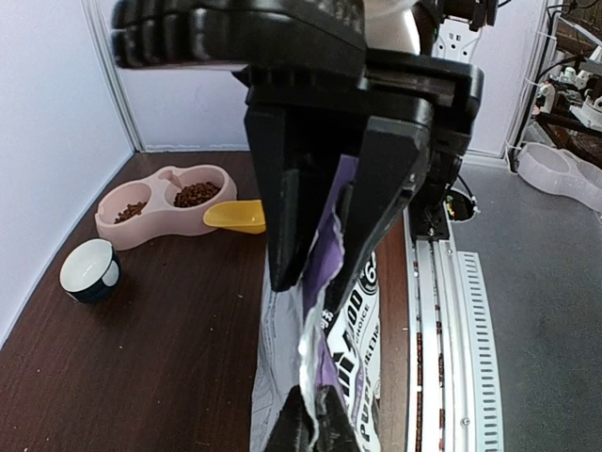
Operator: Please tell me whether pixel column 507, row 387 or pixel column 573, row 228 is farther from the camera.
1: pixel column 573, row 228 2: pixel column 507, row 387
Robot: 1: pixel column 573, row 228
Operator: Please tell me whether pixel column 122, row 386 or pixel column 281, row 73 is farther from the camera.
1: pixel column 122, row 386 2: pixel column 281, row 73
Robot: 1: pixel column 122, row 386
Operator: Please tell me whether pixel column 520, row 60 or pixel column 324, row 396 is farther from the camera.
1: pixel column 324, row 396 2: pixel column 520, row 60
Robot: 2: pixel column 520, row 60
